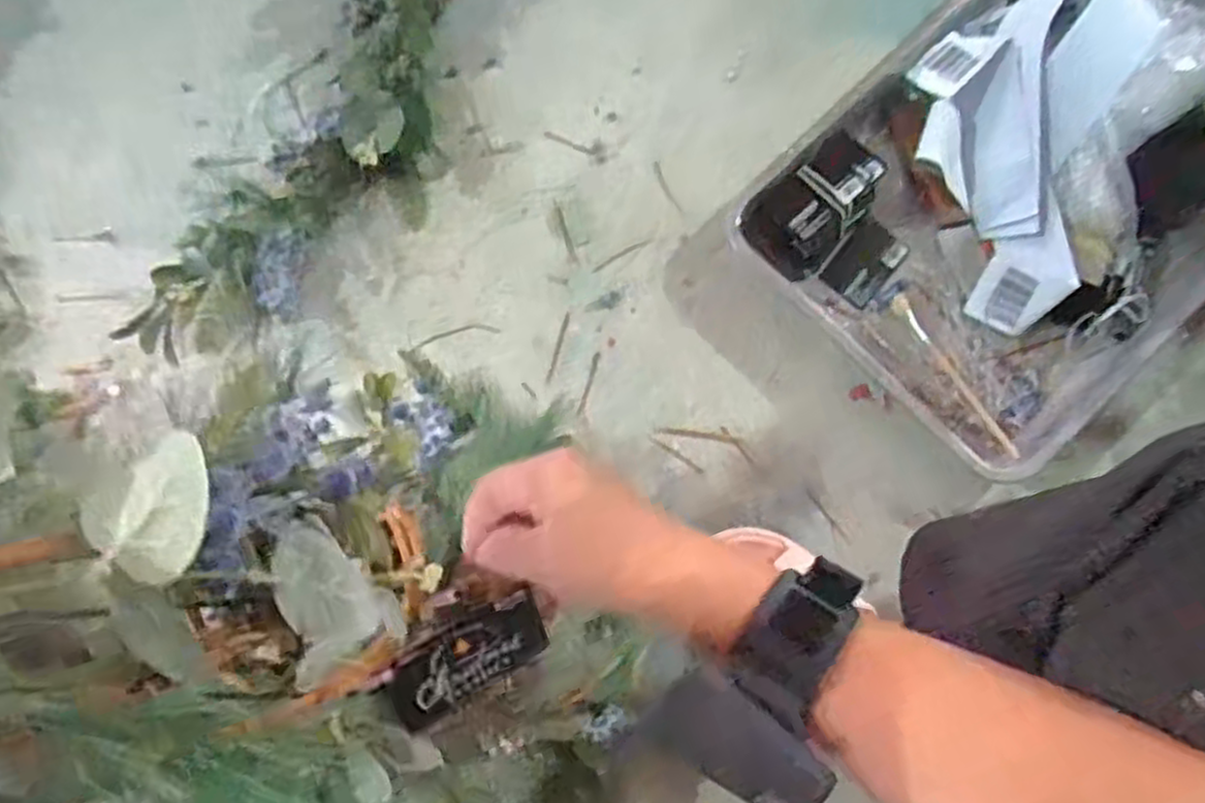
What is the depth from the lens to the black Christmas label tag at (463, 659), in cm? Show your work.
Edges: (385, 699), (537, 598)
Physical size across the view ≈ 8.5 cm
Size in pixels = sqrt((537 - 385)^2 + (699 - 598)^2) = 182 px
Focal length ≈ 820 px
Depth = focal length * physical size / size in pixels = 820 * 8.5 / 182 = 38.3 cm
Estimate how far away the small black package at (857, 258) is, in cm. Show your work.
Edges: (890, 232), (838, 297)
Physical size across the view ≈ 7.6 cm
Size in pixels = sqrt((890 - 838)^2 + (297 - 232)^2) = 83 px
Depth = focal length * physical size / size in pixels = 820 * 7.6 / 83 = 75.1 cm
